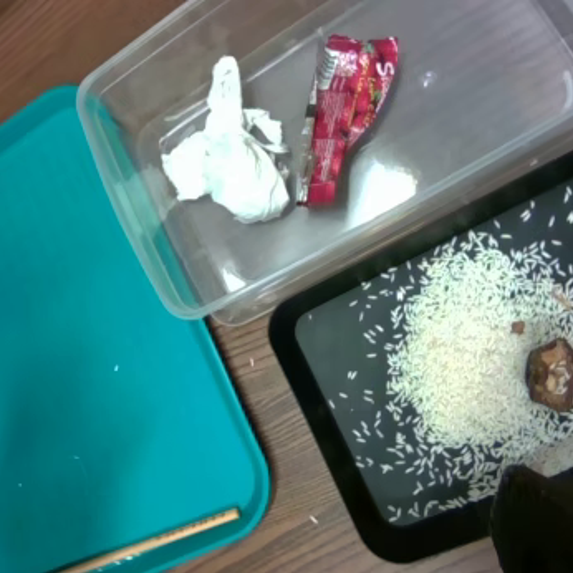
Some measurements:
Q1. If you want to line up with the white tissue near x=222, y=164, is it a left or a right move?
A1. left

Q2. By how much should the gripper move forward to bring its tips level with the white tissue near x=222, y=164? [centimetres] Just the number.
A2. 32.4

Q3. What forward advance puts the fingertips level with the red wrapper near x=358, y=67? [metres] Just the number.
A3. 0.341

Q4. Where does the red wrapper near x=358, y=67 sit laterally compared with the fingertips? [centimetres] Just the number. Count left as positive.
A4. -8.5

